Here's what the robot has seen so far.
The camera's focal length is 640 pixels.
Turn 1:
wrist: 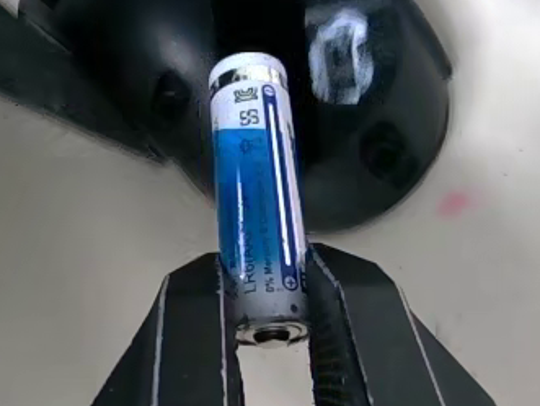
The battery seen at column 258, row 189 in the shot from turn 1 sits 101 mm from the camera.
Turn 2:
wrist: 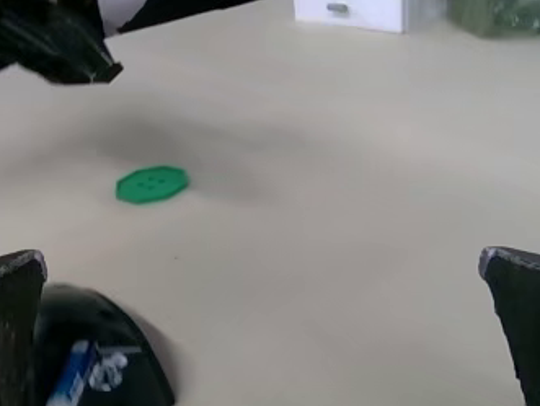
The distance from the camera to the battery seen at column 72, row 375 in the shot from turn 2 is 218 mm.
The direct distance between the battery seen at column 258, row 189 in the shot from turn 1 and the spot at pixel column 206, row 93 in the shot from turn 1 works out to 37 mm.
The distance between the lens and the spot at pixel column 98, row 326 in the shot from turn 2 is 236 mm.
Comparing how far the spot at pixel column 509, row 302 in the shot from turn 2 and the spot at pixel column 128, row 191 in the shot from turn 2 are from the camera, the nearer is the spot at pixel column 509, row 302 in the shot from turn 2.
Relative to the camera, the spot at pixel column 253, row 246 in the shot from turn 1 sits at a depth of 96 mm.
